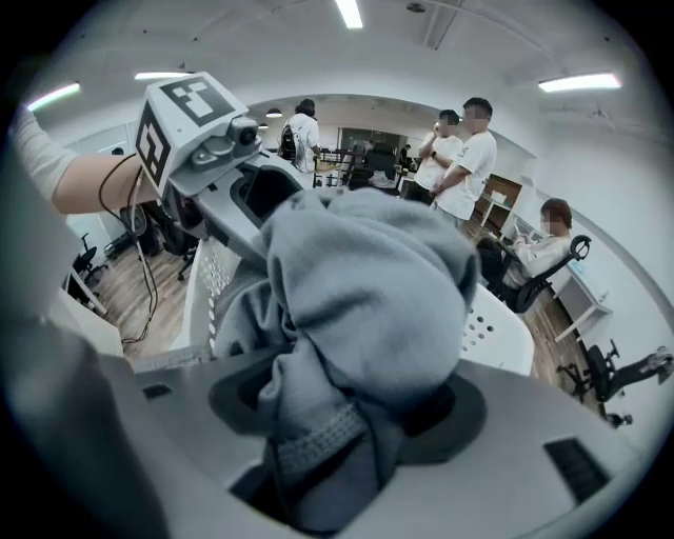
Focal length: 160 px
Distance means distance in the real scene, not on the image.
1. If I drew a straight line from pixel x=285, y=135 to pixel x=414, y=187, how long would it be? No need to be exact.
1.6 m
2. Assess if pixel x=289, y=151 is at a larger distance from the camera than pixel x=388, y=156. Write 1 for yes and 0 for no.
0
3. Any idea how far pixel x=289, y=151 is from pixel x=383, y=187? No need to be exact.
1.6 m
4. Looking at this photo, what's the depth of pixel x=383, y=187? No need to be exact.
2.4 m
5. How far away does pixel x=439, y=206 sit from the point where this was shot? No need to be exact.
1.1 m
